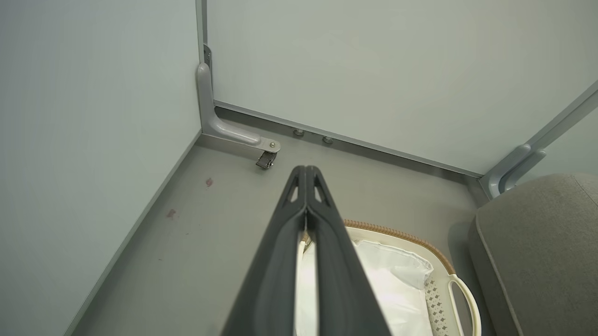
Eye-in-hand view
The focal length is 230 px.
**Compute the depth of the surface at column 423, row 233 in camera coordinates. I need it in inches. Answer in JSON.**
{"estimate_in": 25.0}

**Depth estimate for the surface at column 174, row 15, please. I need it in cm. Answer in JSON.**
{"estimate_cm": 34.0}

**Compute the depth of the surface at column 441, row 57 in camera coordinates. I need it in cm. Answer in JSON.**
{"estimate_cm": 52.5}

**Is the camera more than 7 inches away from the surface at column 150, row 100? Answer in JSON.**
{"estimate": true}

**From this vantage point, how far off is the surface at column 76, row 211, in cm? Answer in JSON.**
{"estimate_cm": 25.6}

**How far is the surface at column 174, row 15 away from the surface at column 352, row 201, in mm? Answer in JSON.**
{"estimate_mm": 573}

